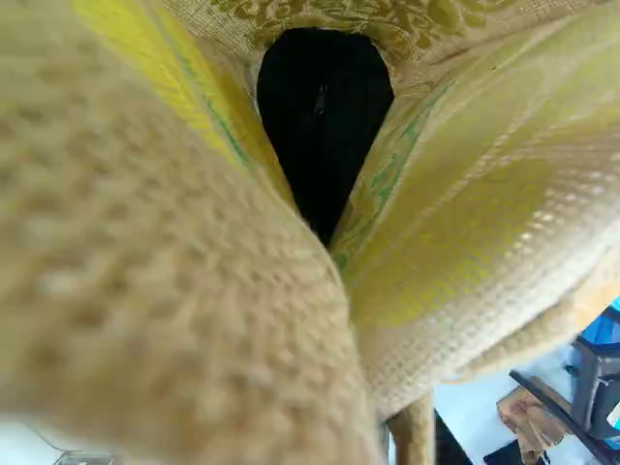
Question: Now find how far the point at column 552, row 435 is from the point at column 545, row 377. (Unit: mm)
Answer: approx 307 millimetres

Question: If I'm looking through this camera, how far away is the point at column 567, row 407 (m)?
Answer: 1.063 metres, roughly.

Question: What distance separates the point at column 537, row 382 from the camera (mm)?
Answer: 1261 millimetres from the camera.

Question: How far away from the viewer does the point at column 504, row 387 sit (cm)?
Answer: Around 131.0 centimetres.

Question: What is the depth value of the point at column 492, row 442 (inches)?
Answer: Looks like 54.4 inches.

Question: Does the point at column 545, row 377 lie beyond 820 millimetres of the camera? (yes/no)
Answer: Yes.

